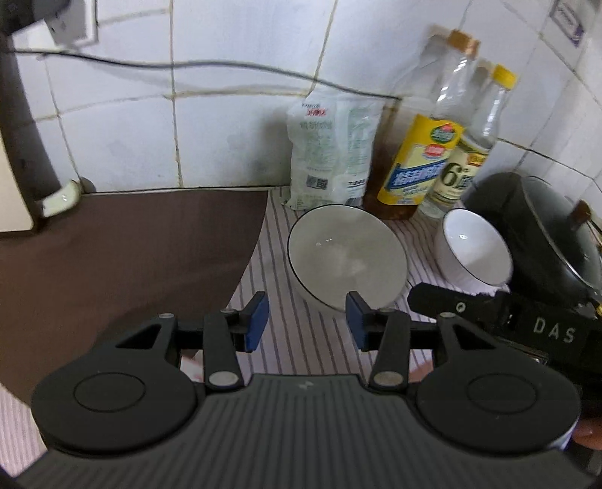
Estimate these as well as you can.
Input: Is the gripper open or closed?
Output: Open
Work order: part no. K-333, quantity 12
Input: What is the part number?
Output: K-333
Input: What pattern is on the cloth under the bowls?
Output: Thin dark stripes
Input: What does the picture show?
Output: A black gripper reaches toward a counter with two white bowls, bottles, a white bag and a dark pot against a tiled wall.
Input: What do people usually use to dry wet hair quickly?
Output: A hair dryer
Input: Say the depth of the point at (84,162). Measure in cm.
Output: 27.3 cm
